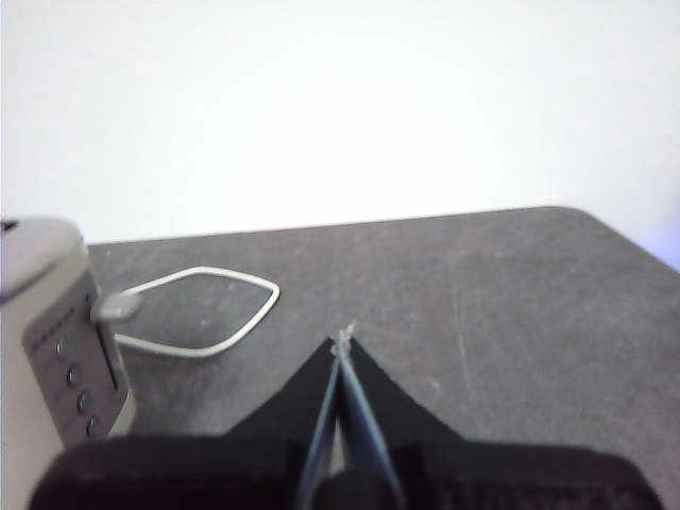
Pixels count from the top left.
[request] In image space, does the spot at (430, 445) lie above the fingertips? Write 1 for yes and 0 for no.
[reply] 0.
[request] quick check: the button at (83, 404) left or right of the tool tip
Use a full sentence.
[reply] The lateral correction needed for the button at (83, 404) is to the left.
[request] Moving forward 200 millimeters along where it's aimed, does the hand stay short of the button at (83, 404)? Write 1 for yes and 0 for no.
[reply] 0
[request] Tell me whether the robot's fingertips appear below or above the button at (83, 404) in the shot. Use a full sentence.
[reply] The robot's fingertips appear above the button at (83, 404) in the shot.
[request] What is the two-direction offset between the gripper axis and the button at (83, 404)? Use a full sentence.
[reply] To center the button at (83, 404) on the tool axis, the gripper moves 165 millimeters left and 124 millimeters down.
